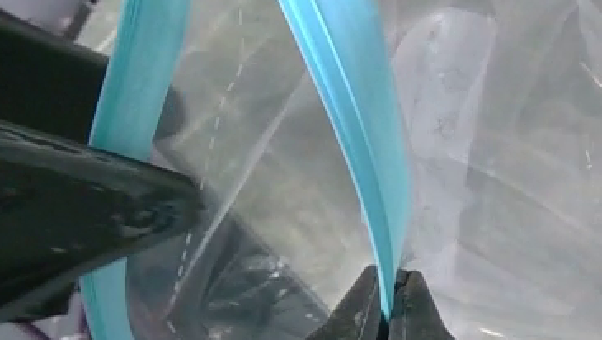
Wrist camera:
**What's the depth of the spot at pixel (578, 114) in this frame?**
34.0cm.

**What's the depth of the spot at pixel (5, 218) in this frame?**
15.6cm.

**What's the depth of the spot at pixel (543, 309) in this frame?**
33.0cm.

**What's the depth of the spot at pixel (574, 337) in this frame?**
31.6cm.

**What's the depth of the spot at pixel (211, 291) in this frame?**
46.2cm.

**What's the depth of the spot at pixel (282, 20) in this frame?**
48.9cm.

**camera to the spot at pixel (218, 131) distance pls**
50.4cm.

